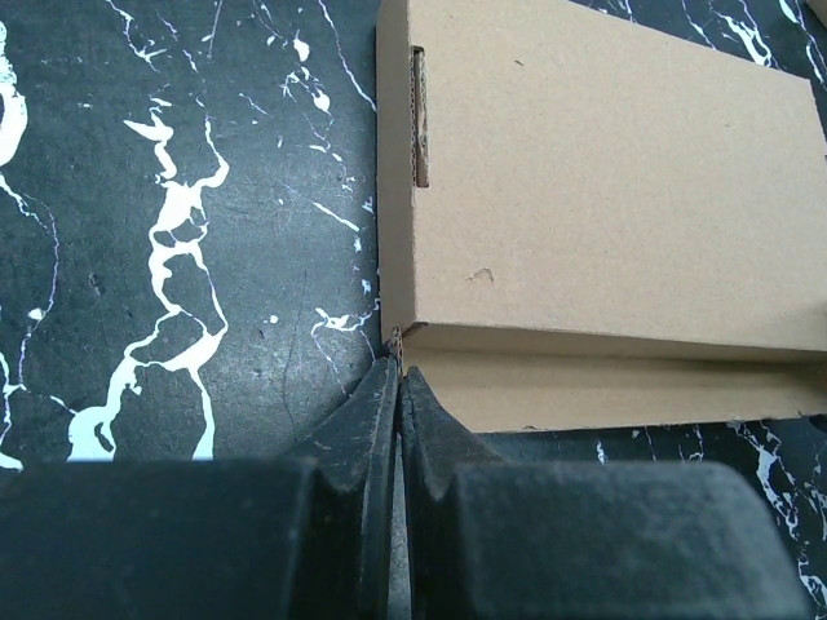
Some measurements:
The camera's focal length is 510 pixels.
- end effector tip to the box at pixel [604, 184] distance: 3.7 inches
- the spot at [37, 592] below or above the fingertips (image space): below
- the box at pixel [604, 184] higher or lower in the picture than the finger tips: higher
